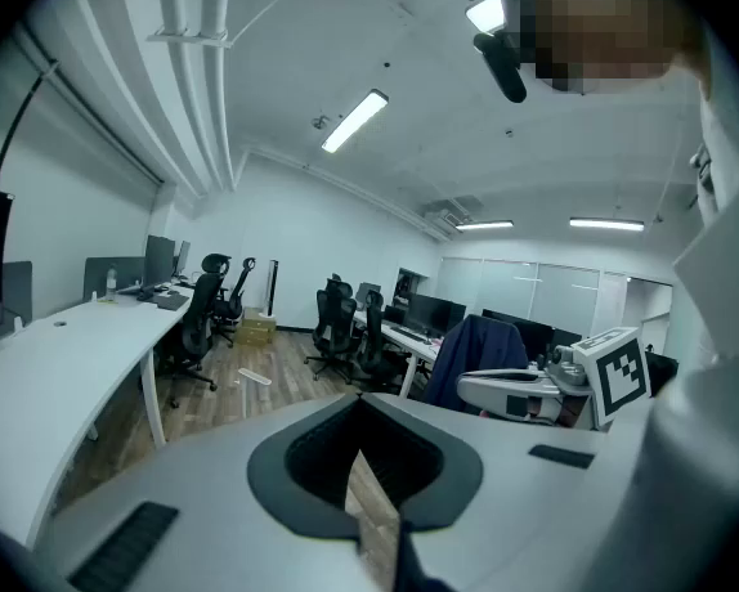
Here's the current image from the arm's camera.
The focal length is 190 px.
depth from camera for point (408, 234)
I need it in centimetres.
443.6 cm

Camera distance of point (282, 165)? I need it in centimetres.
271.4 cm

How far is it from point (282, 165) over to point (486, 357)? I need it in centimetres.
371.6 cm

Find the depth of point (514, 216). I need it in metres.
3.512 m

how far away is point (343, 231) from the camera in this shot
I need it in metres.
3.545 m

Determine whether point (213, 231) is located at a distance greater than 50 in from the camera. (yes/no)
Yes

